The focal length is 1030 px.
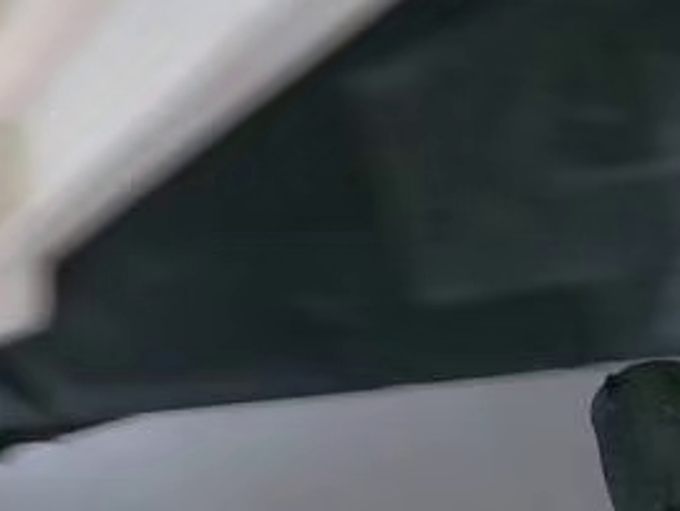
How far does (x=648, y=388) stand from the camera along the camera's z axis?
0.311 feet

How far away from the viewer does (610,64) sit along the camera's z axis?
7.84 inches

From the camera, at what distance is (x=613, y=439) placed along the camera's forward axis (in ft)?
0.325

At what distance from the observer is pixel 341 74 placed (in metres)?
0.254

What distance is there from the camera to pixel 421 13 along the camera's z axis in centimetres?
22.9
